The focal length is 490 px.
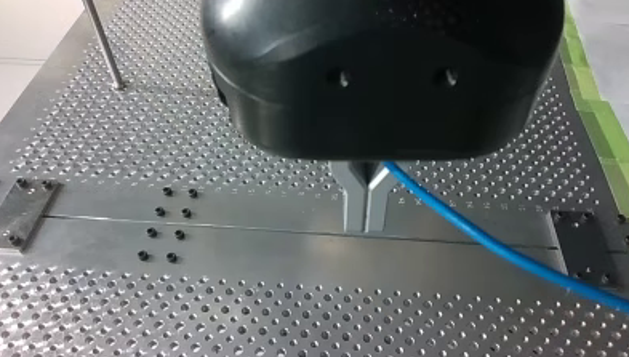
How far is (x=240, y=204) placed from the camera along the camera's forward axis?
0.569 m

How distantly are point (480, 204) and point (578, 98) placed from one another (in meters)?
0.273

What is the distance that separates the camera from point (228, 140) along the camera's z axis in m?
0.642

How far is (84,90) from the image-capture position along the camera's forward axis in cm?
71.0

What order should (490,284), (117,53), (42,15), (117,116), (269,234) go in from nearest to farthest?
(490,284), (269,234), (117,116), (117,53), (42,15)

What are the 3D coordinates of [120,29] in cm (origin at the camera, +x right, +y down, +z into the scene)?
(-31.7, -24.4, 82.0)

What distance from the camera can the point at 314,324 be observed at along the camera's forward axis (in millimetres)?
470

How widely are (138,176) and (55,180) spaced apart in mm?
96

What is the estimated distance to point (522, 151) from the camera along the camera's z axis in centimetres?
62.9

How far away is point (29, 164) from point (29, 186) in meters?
0.044

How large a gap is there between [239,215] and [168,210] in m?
0.081

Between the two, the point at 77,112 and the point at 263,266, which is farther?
the point at 77,112

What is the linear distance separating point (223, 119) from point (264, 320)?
0.306 m

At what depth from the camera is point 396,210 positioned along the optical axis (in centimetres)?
56.3

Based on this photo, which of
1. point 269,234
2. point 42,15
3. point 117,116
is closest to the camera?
point 269,234

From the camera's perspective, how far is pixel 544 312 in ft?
1.559

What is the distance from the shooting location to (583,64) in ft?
2.494

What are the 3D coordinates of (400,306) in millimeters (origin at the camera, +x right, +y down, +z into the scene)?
(86, 128, 480)

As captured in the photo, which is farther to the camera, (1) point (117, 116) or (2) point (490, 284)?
(1) point (117, 116)

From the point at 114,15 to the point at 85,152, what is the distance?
334 mm

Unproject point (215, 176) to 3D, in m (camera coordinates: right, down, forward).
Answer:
(-0.121, -0.002, 0.598)

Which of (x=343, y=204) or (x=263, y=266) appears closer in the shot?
(x=263, y=266)

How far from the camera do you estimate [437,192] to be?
1.908ft
